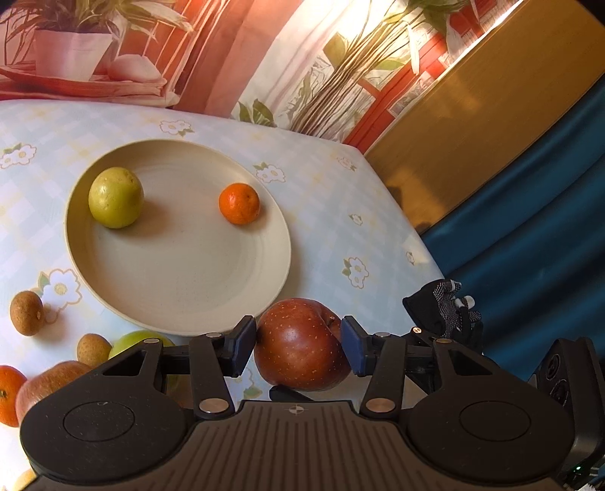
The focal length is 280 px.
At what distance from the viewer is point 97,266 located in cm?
16.4

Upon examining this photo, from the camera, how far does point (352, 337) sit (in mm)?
121

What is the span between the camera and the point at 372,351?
0.347ft

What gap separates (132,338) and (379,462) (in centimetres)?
14.3

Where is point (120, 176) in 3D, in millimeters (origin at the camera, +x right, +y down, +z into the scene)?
(-129, -57, 174)

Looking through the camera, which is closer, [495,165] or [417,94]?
[417,94]

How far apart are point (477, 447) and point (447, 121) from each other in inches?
29.28

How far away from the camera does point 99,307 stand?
0.162m

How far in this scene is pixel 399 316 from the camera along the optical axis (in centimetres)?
33.3

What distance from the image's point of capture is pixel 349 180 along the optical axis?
0.459 m

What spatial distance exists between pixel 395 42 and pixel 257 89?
0.293 metres

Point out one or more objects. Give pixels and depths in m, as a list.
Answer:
- cream plate [182, 287]: 0.203 m
- black glove [442, 314]: 0.359 m
- yellow-green fruit [115, 196]: 0.169 m
- dark red apple [303, 346]: 0.138 m
- small orange [239, 203]: 0.246 m

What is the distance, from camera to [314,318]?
0.480 feet

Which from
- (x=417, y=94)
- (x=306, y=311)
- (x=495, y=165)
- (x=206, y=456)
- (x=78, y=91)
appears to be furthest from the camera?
(x=495, y=165)

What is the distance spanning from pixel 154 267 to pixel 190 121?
230mm

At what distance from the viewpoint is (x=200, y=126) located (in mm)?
330

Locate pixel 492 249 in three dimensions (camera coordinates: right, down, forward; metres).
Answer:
(0.517, -0.014, 0.620)

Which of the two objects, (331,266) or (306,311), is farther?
(331,266)
